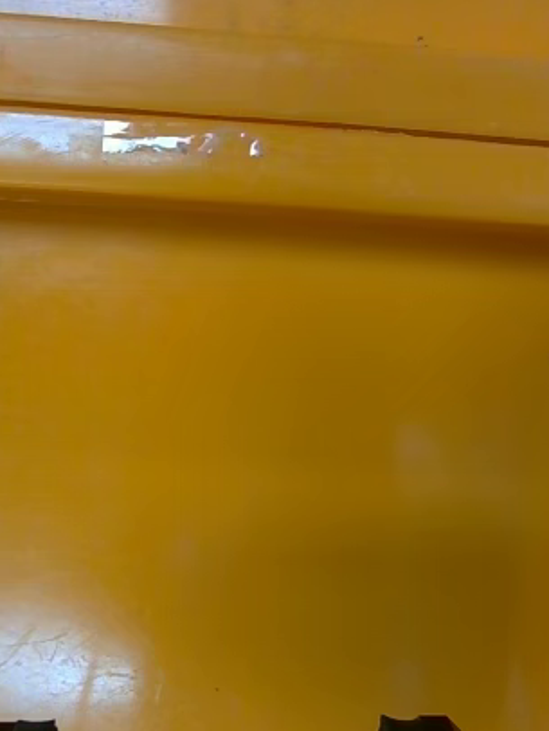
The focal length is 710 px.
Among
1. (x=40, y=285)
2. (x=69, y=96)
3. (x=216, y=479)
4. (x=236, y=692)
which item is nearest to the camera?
(x=69, y=96)

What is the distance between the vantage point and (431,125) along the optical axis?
14.5 cm

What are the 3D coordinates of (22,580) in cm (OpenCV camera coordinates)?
(-8.5, 7.3, 22.9)

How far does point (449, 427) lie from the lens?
23.2 centimetres

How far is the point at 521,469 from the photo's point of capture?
0.781 ft

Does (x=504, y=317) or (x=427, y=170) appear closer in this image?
(x=427, y=170)

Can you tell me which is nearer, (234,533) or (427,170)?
(427,170)

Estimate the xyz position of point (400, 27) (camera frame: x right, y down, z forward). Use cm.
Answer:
(3.4, -9.2, 20.1)

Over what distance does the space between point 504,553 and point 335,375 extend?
8.9cm

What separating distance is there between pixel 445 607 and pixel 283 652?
0.194 feet

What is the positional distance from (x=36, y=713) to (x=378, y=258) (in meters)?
0.199

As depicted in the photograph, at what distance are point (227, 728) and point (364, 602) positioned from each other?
0.071 metres

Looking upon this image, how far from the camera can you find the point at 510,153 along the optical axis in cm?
14.8

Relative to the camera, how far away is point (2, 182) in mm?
140

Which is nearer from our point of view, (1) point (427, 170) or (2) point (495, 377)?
(1) point (427, 170)

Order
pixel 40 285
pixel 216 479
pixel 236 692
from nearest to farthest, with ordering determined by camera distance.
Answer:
pixel 40 285
pixel 216 479
pixel 236 692

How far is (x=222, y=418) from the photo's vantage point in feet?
0.731

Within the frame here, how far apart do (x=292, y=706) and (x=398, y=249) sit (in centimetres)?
16.6

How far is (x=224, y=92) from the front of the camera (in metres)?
0.140

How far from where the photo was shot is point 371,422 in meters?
0.228

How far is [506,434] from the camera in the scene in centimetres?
23.4

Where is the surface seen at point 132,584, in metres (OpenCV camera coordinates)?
(-0.048, 0.075, 0.234)
